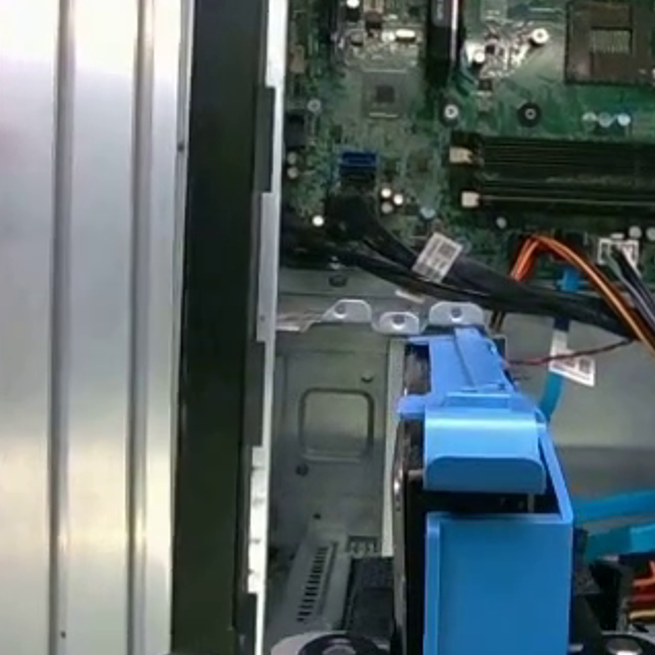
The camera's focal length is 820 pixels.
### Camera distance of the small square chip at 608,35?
15.7 inches

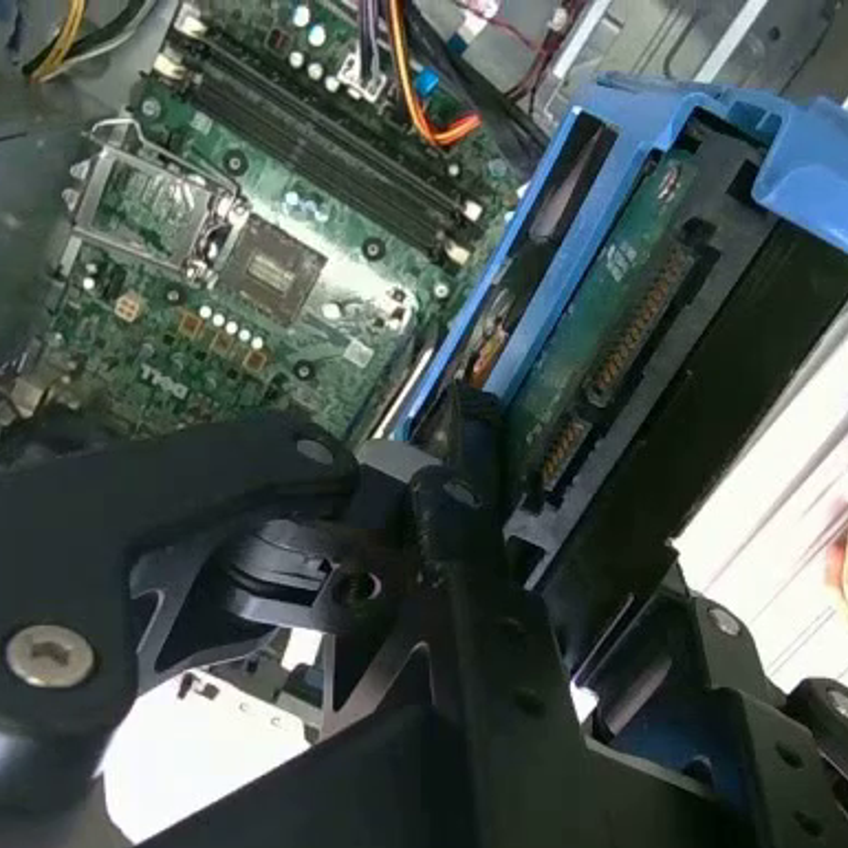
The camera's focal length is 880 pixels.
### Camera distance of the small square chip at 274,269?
17.1 inches

